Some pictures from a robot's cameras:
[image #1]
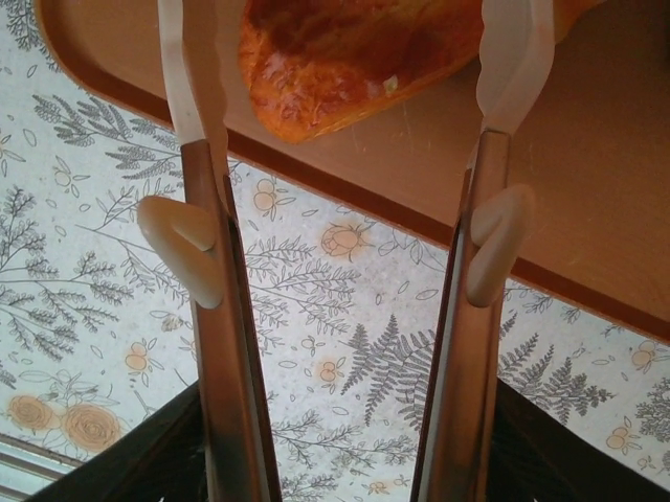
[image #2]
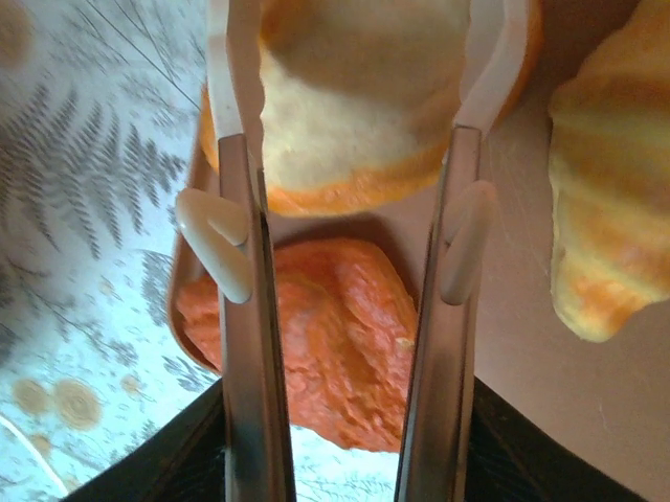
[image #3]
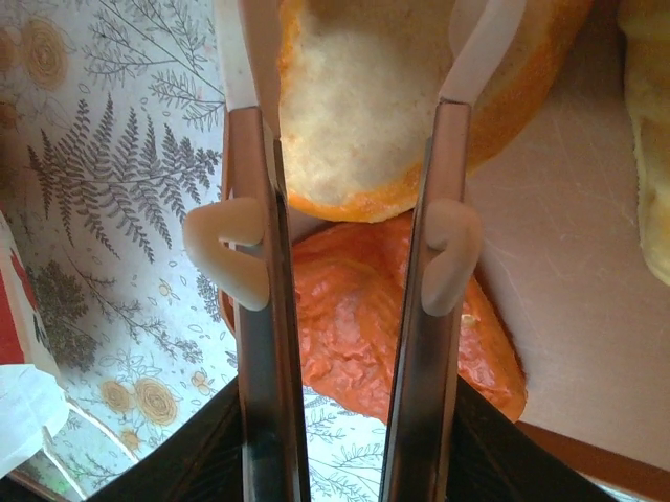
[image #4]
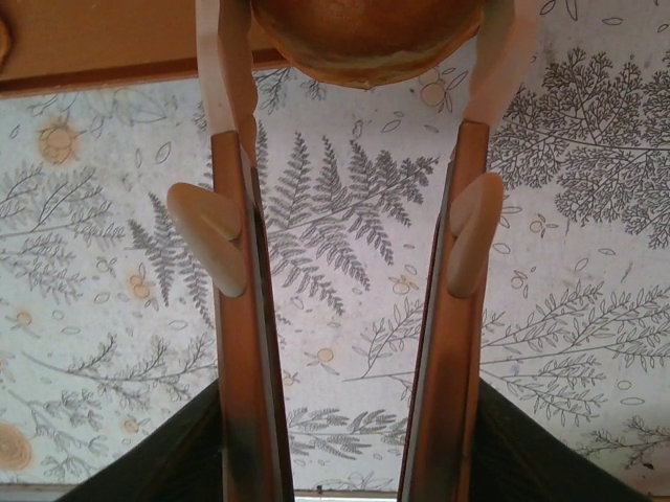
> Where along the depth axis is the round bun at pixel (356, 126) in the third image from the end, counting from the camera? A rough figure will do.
Approximately 138 millimeters
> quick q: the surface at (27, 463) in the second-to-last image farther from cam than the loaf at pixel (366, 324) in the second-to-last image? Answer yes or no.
Yes
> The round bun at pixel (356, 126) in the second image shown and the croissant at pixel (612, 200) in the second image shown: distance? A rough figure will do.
Approximately 93 millimeters
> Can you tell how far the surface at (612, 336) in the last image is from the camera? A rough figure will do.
Approximately 200 millimeters
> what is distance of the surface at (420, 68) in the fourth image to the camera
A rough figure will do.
Approximately 126 millimeters
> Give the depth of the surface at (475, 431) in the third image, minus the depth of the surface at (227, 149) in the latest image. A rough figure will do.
-22 millimeters
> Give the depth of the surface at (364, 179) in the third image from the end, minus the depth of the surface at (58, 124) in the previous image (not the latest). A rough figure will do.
-107 millimeters
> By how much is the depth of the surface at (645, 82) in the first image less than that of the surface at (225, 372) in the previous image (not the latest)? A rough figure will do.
83 millimeters
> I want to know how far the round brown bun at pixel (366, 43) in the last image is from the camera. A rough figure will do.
Approximately 114 millimeters
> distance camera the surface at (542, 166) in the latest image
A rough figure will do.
Approximately 179 millimeters
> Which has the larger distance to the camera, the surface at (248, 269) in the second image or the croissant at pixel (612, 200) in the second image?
The croissant at pixel (612, 200) in the second image
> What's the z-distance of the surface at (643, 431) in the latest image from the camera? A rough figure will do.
Approximately 215 millimeters
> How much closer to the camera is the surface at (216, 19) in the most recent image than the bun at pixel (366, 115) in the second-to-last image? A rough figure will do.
37 millimeters
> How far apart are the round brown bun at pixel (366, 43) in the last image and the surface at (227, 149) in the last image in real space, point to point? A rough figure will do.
Approximately 55 millimeters
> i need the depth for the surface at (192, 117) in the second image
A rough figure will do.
Approximately 216 millimeters
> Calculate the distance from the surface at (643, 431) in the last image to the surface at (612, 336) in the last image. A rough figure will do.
Approximately 62 millimeters
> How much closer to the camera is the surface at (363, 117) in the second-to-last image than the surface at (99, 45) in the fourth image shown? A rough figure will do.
50 millimeters
